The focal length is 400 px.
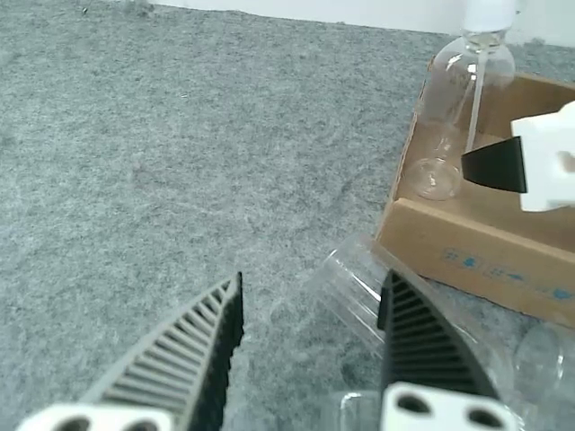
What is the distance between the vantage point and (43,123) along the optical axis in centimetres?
31.2

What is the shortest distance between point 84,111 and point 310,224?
0.203m

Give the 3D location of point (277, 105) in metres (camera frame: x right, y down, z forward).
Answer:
(-0.007, -0.090, 0.325)

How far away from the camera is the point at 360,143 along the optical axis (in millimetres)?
302

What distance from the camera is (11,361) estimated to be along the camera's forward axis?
216 mm

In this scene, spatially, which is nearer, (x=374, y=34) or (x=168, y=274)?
(x=168, y=274)

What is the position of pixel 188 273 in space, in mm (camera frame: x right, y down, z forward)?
(-57, 33, 237)

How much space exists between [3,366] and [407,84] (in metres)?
0.342

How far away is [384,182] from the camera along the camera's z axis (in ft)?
0.916

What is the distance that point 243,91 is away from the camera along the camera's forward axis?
13.16 inches

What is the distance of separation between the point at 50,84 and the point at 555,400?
0.405 m

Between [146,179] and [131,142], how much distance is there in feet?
0.127

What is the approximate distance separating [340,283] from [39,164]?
22.8cm

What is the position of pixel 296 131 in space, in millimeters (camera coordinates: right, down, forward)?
(9, -66, 310)

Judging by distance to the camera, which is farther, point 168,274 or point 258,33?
point 258,33

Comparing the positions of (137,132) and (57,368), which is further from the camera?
(137,132)

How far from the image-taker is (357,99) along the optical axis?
0.330m

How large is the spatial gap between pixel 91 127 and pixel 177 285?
15.6 centimetres

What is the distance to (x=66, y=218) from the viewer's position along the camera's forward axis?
263mm

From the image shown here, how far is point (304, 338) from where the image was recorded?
0.212m

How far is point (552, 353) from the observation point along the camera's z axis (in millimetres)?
194
